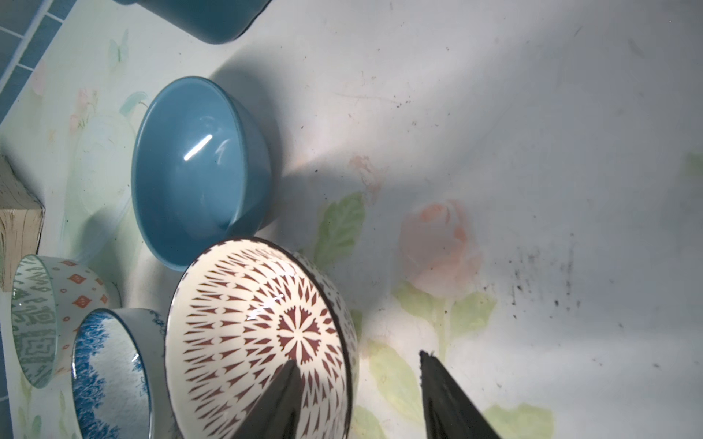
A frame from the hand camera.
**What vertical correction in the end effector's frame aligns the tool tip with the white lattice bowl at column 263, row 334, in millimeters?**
down: 47

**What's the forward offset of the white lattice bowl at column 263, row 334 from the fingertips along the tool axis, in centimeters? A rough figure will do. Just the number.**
5

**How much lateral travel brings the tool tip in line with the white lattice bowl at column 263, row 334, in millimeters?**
left: 61

